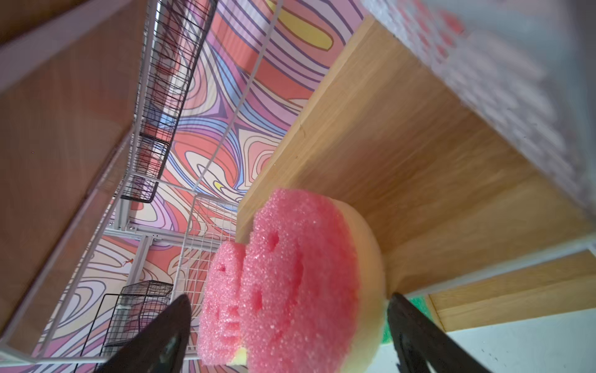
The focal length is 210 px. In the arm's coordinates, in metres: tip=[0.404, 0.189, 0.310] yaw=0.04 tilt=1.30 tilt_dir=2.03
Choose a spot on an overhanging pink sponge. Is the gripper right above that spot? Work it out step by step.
Overhanging pink sponge: at (299, 278)
Where the gripper would land: (300, 306)
Gap right in the image ≈ -0.001 m
Gap up in the image ≈ 0.012 m
Image right, in the arm's axes = (cos(yaw), sin(yaw)) = (cos(0.04), sin(0.04)) = (0.999, 0.040)
Image up, in the arm's axes = (-sin(yaw), cos(yaw)) = (-0.040, 0.999)
Move = gap right · image right + gap up · image up = -0.001 · (0.999, 0.040) + 0.012 · (-0.040, 0.999) = (-0.001, 0.012) m
Target = tip + move = (0.404, 0.189) + (-0.001, 0.012) = (0.403, 0.201) m
Length of the move = √((-0.001)² + 0.012²) = 0.012 m
Lined up (within 0.02 m)? 0.012 < 0.02, so yes
